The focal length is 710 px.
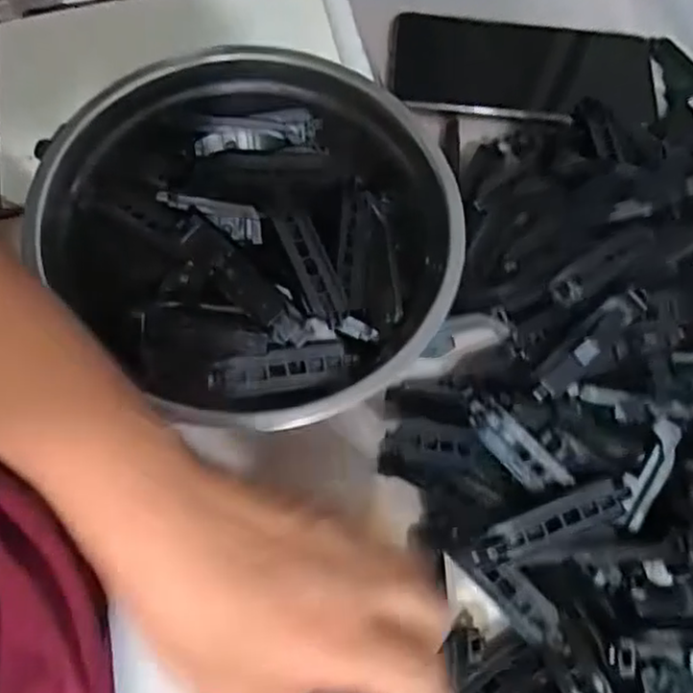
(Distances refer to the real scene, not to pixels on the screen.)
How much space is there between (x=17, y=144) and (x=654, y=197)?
1.183 feet

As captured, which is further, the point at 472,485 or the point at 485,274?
the point at 485,274

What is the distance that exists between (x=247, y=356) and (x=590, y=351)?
16.1cm

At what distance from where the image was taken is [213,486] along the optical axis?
241 mm

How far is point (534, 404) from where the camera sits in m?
0.343

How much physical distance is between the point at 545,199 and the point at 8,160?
1.005 ft

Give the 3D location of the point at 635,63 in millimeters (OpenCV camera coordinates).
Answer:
(188, -184, 462)

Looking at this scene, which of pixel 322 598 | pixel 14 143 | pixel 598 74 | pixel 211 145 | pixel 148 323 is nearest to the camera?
pixel 322 598

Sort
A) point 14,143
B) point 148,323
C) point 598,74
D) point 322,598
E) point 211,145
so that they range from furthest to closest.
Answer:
point 598,74, point 14,143, point 211,145, point 148,323, point 322,598

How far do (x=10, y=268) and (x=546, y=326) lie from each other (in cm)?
24.9

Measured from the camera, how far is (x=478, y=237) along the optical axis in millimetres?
389

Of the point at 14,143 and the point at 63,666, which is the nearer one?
the point at 63,666

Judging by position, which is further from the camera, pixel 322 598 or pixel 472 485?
pixel 472 485

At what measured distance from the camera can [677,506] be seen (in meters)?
0.318

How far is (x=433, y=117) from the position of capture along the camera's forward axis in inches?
17.14

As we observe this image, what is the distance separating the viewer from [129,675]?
312 mm

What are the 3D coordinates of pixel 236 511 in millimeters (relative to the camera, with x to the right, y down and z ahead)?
(-37, 55, 238)

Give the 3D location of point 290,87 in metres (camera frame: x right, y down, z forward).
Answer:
(-0.030, -0.140, 0.384)

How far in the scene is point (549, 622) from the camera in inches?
12.41

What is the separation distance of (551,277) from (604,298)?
0.091 ft

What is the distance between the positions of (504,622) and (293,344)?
164 mm

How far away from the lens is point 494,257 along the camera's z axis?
38.0cm

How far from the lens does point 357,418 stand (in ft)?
1.163
